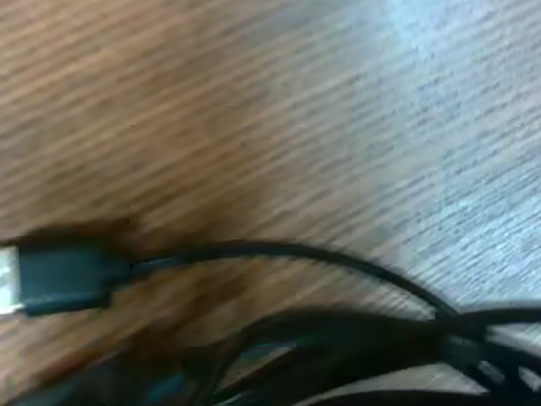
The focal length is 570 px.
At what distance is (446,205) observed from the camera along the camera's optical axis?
0.502ft

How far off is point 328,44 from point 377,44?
0.043ft

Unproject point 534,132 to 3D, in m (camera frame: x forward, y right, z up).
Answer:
(0.161, 0.074, 0.020)

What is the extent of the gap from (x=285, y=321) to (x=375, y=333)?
0.024m

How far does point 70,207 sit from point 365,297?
0.255 feet

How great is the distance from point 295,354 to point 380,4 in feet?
0.282

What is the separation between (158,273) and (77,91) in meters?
0.042

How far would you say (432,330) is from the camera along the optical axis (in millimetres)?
151

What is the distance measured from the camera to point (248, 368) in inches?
5.33

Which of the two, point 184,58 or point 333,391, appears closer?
point 184,58

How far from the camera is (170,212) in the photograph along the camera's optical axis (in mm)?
122

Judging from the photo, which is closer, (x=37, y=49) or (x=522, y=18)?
(x=37, y=49)

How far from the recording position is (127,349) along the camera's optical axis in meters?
0.123

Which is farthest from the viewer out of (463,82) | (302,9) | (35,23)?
(463,82)

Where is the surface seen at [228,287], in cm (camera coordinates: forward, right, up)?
(13.1, -1.0, -2.0)

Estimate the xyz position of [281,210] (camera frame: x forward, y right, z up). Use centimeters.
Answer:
(13.3, 0.2, -0.2)

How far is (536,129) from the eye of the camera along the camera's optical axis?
0.530 feet

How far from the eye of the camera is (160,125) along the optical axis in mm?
118

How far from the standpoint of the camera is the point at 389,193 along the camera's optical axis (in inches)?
5.70

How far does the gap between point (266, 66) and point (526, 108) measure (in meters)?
0.079

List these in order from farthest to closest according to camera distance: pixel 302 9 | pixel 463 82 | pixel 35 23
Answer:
pixel 463 82, pixel 302 9, pixel 35 23

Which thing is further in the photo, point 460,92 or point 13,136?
point 460,92

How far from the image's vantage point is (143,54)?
114 mm
